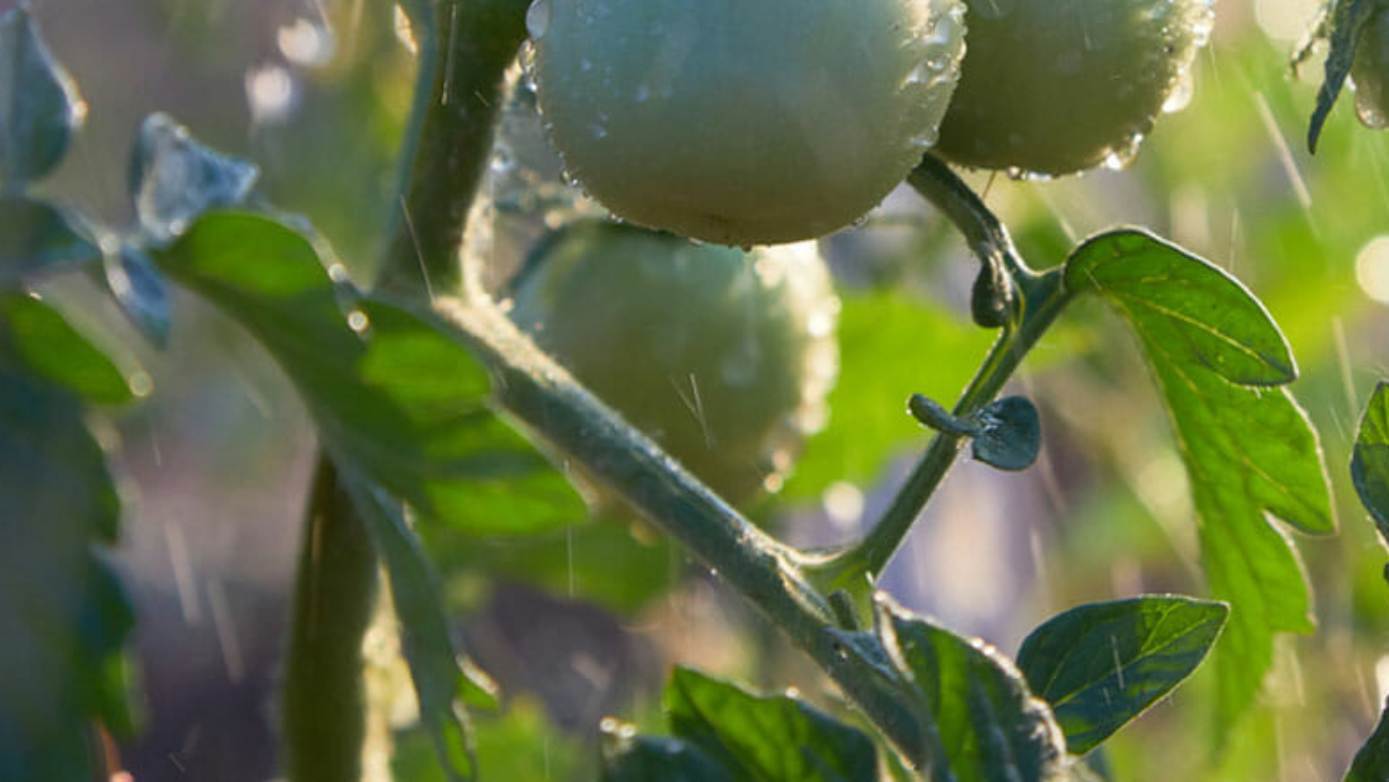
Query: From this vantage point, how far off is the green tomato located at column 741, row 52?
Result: 30.3 centimeters
